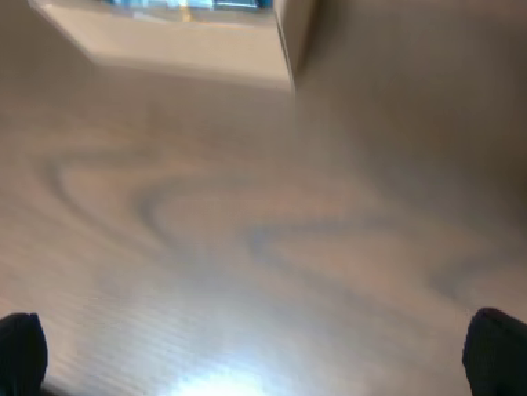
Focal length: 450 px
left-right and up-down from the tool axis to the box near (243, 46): Left by 0.2 inches and up by 1.0 inches.
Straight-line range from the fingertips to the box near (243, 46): 10.1 inches.
